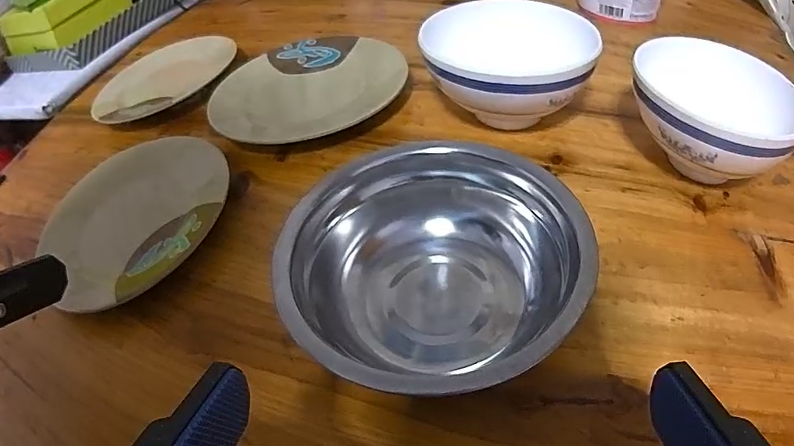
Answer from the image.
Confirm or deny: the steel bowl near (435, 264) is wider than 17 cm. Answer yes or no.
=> no
